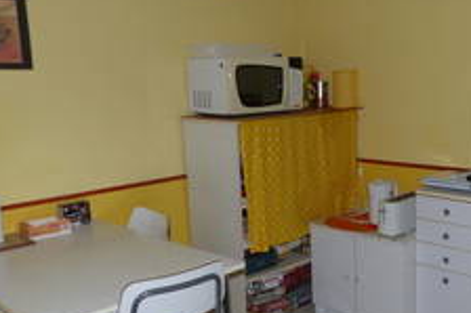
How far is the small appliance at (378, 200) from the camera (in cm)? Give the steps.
Endpoints: (375, 180), (377, 224)
Physical size ≈ 24.6 cm
Size in pixels = sqrt((377 - 375)^2 + (224 - 180)^2) = 44 px
Focal length ≈ 550 px
Depth = focal length * physical size / size in pixels = 550 * 24.6 / 44 = 307.5 cm
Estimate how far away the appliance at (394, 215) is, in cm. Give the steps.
Endpoints: (398, 196), (398, 236)
Physical size ≈ 22.1 cm
Size in pixels = 236 - 196 = 40 px
Depth = focal length * physical size / size in pixels = 550 * 22.1 / 40 = 303.9 cm
